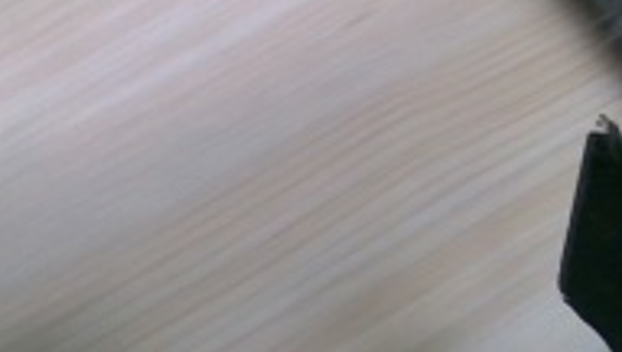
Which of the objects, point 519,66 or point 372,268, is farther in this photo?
point 519,66

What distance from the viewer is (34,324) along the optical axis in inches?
4.58

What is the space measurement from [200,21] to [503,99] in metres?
0.062

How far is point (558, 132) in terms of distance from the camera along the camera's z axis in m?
0.147

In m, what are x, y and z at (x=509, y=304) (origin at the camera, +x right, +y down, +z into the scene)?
(0.033, 0.022, 0.133)

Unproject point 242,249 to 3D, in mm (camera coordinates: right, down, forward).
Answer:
(-13, 13, 128)

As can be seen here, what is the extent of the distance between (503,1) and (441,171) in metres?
0.042

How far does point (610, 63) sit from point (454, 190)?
4.5cm

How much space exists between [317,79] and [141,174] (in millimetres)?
40

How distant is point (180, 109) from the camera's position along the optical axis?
0.135 meters

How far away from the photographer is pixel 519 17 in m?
0.156

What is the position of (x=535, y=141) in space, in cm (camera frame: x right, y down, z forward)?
(4.2, -0.7, 14.6)

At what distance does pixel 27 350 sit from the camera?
0.115 metres

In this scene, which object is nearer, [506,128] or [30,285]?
[30,285]

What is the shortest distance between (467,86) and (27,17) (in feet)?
0.294

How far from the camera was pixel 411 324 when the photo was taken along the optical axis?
0.129 meters

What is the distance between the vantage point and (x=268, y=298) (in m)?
0.125

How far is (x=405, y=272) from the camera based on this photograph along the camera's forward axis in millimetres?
132

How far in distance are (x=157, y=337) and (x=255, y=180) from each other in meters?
0.033

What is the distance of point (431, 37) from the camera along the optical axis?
150 millimetres
